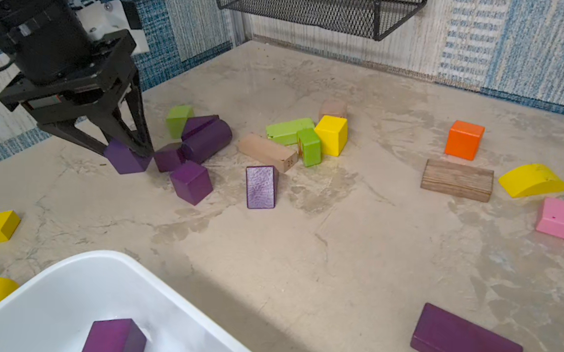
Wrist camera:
Tell me if the surface at <470, 86> is farther away than the surface at <337, 180>. Yes or no? Answer: yes
The flat bar at <466, 349> further away than the surface at <460, 150>? Yes or no? Answer: no
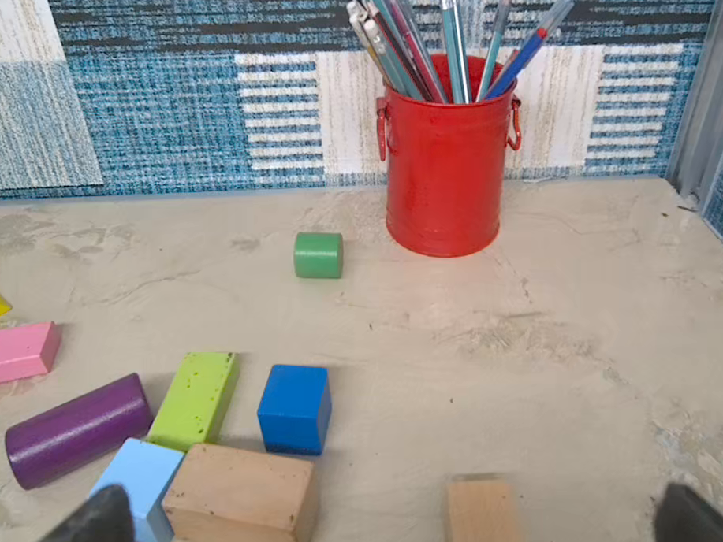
Tell me if the surface at <539, 12> is farther away than the cylinder at <76, 428>. Yes or no? Answer: yes
